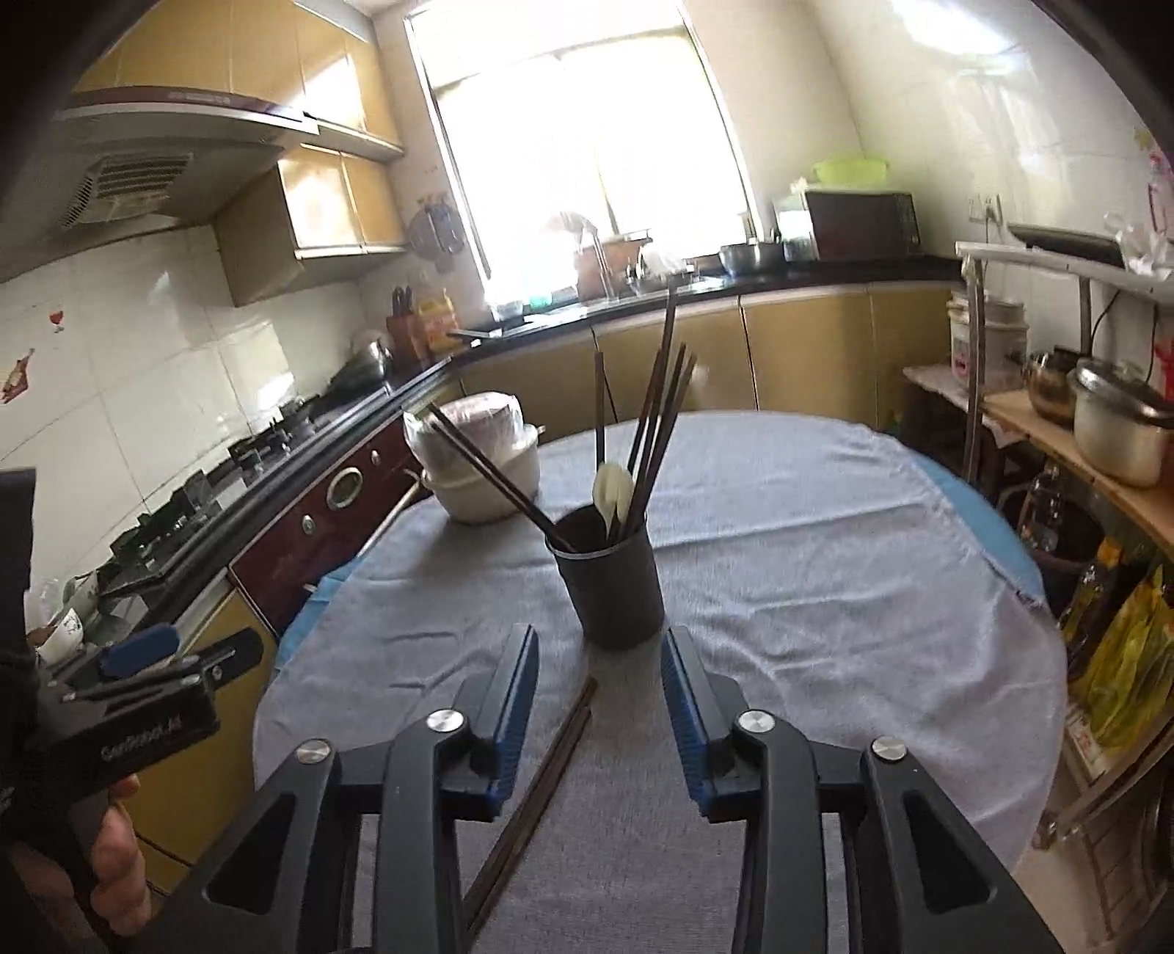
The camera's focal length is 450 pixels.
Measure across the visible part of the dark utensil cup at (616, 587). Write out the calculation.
Physical size: about 12.3 cm
Endpoints: (584, 506), (639, 642)
Apparent size = sqrt((639 - 584)^2 + (642 - 506)^2) = 147 px
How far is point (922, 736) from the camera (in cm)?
21.2
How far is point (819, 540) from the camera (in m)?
0.410
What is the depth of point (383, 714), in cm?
36.1
